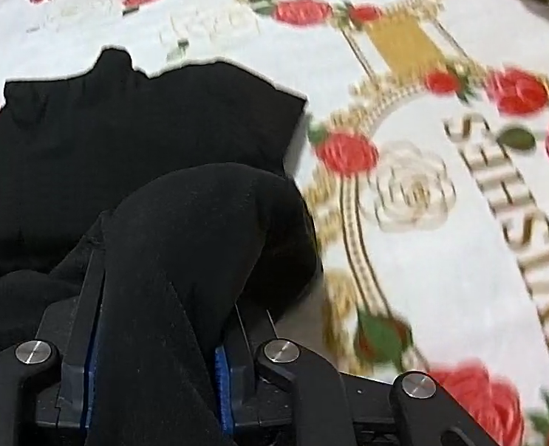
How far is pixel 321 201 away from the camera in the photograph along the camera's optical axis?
1.411 ft

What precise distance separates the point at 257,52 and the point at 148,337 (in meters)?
0.568

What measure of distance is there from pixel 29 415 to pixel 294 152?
1.402 feet

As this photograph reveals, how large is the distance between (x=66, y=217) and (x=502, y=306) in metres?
0.377

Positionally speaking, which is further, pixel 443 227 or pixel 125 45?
pixel 125 45

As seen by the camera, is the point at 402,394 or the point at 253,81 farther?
the point at 253,81

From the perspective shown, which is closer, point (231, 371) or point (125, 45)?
point (231, 371)

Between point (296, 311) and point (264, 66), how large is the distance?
34.5cm

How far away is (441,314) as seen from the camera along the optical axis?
1.122 ft

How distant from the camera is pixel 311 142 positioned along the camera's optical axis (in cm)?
47.9

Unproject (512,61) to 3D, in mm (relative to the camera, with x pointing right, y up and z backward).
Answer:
(324, 187, -511)

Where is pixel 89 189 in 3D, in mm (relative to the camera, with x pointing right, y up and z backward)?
(-162, 28, -375)

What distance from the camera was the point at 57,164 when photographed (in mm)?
393

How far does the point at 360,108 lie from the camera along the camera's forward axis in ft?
1.646

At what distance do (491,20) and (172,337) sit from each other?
2.180ft

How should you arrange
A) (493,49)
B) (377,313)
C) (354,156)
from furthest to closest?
1. (493,49)
2. (354,156)
3. (377,313)

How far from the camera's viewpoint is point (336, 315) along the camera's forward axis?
1.168 feet

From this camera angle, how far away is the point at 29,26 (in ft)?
2.663

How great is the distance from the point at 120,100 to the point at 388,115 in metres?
0.311

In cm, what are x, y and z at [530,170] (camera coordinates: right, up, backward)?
(26.6, 4.0, -41.2)

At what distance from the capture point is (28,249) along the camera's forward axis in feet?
1.195

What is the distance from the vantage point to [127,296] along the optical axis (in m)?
0.093

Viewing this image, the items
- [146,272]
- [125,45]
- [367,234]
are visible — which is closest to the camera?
[146,272]
